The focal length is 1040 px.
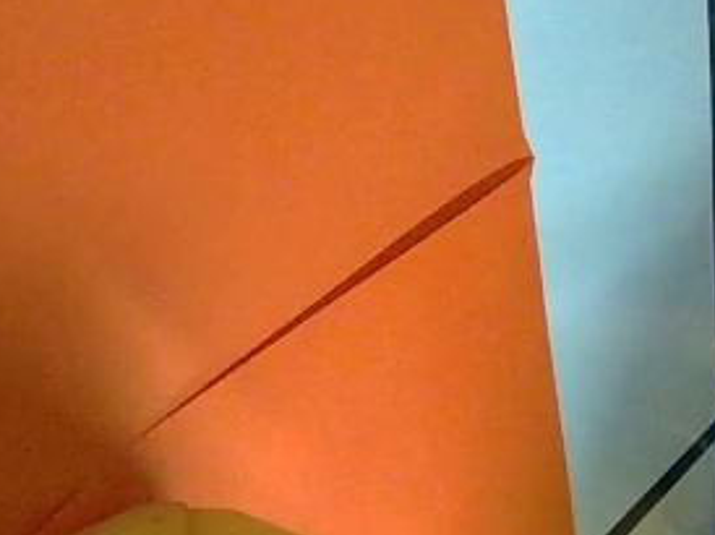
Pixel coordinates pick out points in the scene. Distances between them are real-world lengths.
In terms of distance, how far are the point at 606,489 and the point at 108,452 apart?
10.3 centimetres

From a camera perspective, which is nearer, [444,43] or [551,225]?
[444,43]

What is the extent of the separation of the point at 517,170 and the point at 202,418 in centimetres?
5.9

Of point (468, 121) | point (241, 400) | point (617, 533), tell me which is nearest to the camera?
point (241, 400)

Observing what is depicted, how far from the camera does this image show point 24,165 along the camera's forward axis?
7.8 centimetres

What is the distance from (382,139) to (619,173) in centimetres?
5.9

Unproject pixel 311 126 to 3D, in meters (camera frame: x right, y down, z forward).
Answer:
(-0.005, -0.014, 0.105)

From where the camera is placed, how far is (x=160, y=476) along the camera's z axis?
9.5cm

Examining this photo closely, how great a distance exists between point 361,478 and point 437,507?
0.057ft

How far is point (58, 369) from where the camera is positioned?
0.276ft

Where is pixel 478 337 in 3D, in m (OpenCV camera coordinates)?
(0.015, 0.009, 0.136)

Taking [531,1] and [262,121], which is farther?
[531,1]

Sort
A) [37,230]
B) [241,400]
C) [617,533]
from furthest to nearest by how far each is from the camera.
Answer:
[617,533] → [241,400] → [37,230]

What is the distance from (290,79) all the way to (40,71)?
0.098ft

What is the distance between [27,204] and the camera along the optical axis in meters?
0.079

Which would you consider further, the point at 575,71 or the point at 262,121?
the point at 575,71

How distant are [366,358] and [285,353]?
14mm

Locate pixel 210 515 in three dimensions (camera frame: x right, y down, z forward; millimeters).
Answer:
(-13, 21, 89)

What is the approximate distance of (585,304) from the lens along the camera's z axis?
0.158 metres

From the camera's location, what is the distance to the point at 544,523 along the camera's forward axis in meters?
0.155

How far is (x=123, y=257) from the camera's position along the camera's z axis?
88mm

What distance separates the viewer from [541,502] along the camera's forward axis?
15.4 cm

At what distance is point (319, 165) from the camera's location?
107 millimetres
